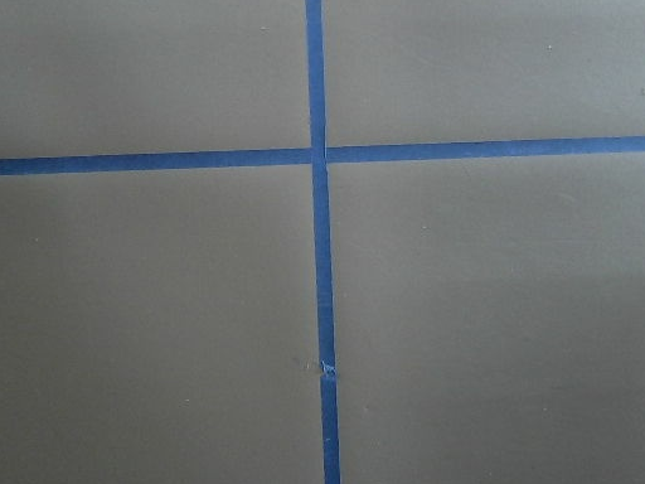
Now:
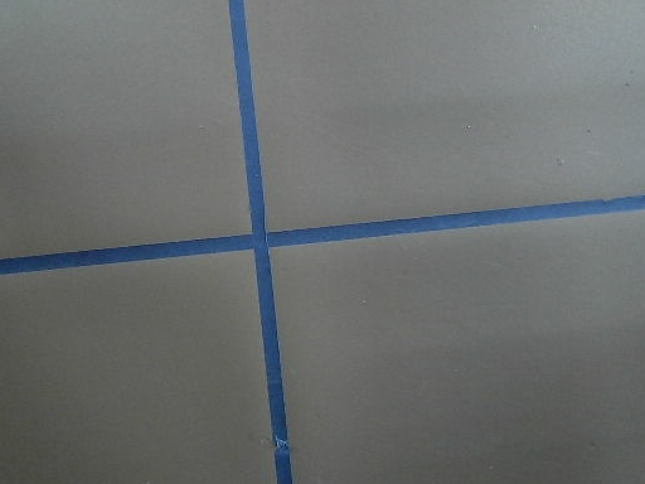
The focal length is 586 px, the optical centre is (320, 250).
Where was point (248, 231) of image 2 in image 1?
[307, 144]
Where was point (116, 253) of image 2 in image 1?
[166, 159]
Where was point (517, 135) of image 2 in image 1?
[600, 59]
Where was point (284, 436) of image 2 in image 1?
[331, 362]
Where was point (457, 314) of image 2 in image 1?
[522, 247]
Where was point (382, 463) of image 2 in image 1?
[431, 396]
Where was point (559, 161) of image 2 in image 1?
[643, 91]
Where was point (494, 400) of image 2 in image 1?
[553, 339]
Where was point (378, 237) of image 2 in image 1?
[444, 160]
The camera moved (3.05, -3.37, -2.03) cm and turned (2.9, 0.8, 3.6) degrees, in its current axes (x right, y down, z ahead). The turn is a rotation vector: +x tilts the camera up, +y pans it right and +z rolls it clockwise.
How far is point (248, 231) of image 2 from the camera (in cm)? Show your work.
In image 1: (307, 144)
Lens distortion: small
Without the rotation = (307, 144) rotated by (-2.9, -0.8, -3.6) degrees = (293, 176)
Disparity in y = 176 - 231 = -55 px
Pixels from centre = 176 - 250 = -74 px
Depth = (focal length · move down - pixels from centre · move ahead) / disparity = (586 · (-3.37) - (-74) · (-2.03)) / (-55) = (-1974.82 - 150.22) / (-55) = -2125.04 / (-55) = 38.6 cm
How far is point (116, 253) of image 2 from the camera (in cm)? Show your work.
In image 1: (166, 159)
Lens distortion: small
Without the rotation = (166, 159) rotated by (-2.9, -0.8, -3.6) degrees = (154, 199)
Disparity in y = 199 - 253 = -54 px
Pixels from centre = 199 - 250 = -51 px
Depth = (focal length · move down - pixels from centre · move ahead) / disparity = (586 · (-3.37) - (-51) · (-2.03)) / (-54) = (-1974.82 - 103.53) / (-54) = -2078.35 / (-54) = 38.5 cm
